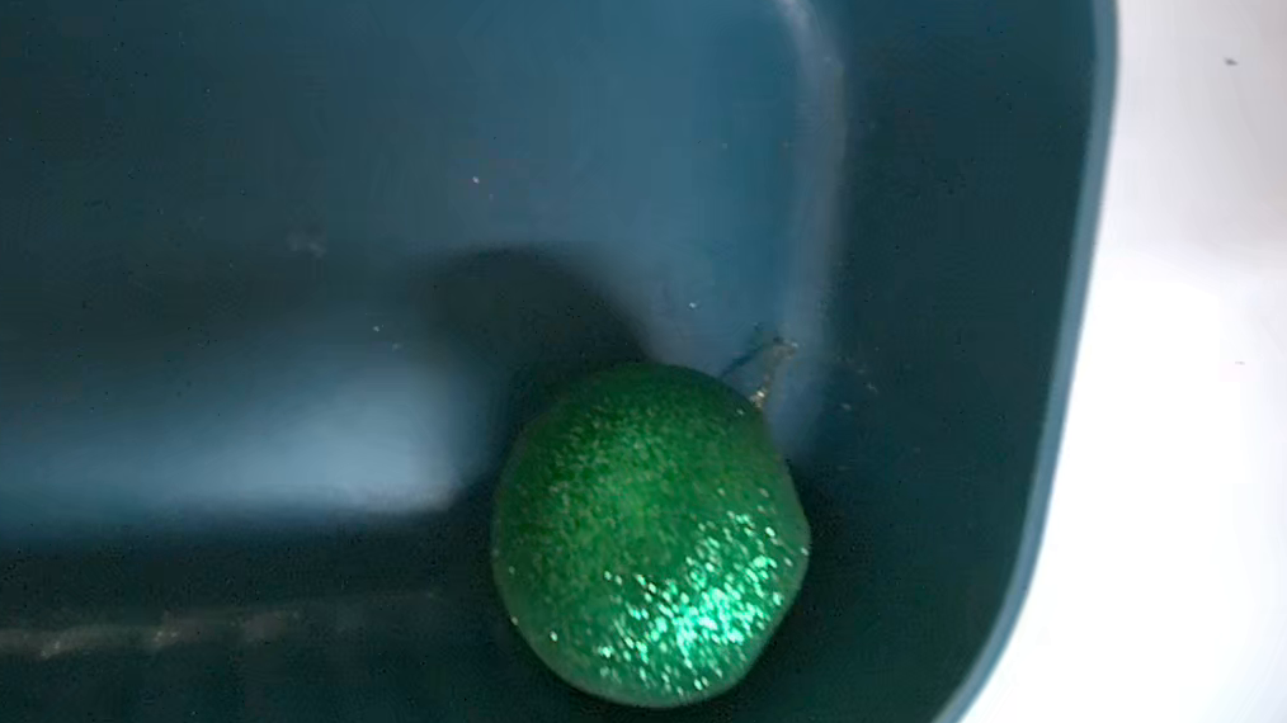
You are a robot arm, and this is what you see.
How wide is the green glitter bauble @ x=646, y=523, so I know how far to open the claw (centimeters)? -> 5.4 centimetres
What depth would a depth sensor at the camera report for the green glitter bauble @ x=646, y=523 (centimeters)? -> 14.2 centimetres
